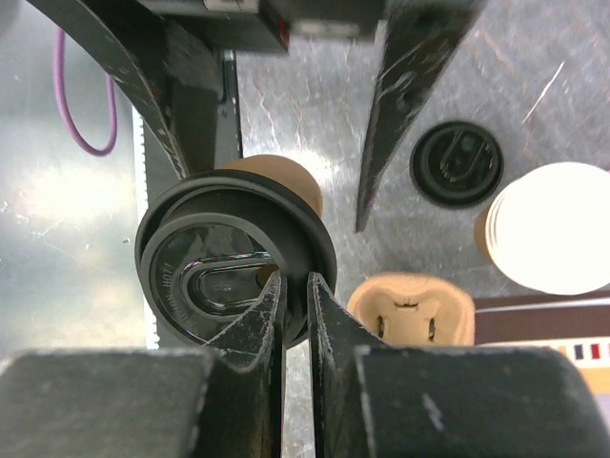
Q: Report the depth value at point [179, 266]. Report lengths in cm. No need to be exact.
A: 15cm
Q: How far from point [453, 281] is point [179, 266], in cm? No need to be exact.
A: 30cm
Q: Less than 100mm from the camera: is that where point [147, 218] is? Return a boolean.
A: false
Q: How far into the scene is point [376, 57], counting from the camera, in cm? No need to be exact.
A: 39cm
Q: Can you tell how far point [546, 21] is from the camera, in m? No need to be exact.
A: 0.37m
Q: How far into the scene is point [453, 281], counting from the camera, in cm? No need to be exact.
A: 37cm
